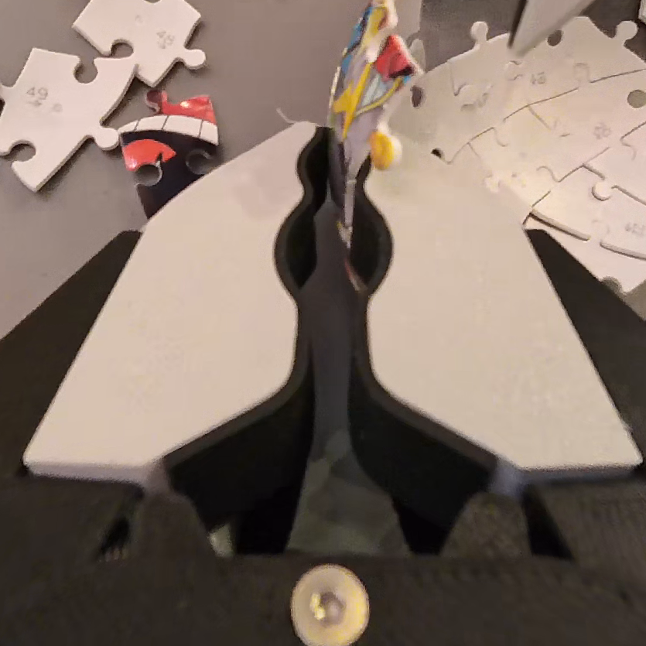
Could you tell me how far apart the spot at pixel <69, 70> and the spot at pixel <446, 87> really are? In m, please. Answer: Around 0.103 meters
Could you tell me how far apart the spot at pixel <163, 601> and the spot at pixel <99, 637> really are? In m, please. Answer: Around 0.005 meters
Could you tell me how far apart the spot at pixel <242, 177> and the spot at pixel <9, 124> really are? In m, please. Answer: Around 0.076 meters
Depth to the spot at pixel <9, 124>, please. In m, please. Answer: Around 0.142 meters
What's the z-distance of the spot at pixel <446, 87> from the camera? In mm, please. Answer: Around 171 millimeters
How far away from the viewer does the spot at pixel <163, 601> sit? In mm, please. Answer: Around 56 millimeters
